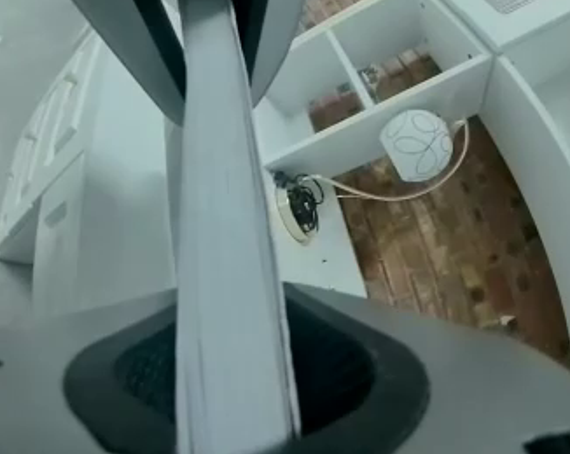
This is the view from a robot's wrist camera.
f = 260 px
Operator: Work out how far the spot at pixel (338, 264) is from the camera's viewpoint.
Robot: 68.5 cm
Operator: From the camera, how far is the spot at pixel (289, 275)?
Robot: 53.3 cm
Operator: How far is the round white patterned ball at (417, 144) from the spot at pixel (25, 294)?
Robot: 107.9 cm
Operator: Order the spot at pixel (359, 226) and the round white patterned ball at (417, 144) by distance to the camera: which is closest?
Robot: the round white patterned ball at (417, 144)
